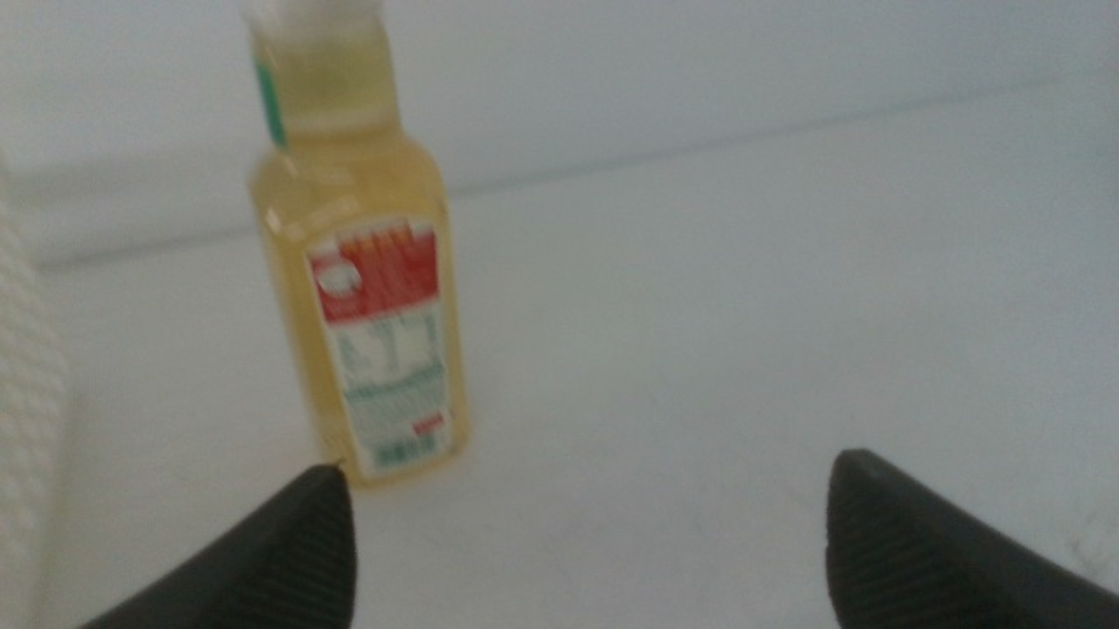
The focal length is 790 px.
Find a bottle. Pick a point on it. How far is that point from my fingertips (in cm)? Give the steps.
Where the fingertips would meet: at (585, 521), depth: about 11.9 cm
Bottle: at (347, 184), depth: about 24.1 cm
Ahead = object depth - fingertip depth = 24.1 - 11.9 = 12.2 cm
Right of the fingertips: about -6.8 cm
Down from the fingertips: about -7.1 cm
Total distance = sqrt(ahead^2 + right^2 + down^2) = sqrt(12.2^2 + (-6.8)^2 + (-7.1)^2) = 15.7 cm
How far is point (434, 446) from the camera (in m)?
0.329
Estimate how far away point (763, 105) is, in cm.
58.8
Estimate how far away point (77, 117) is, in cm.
42.6
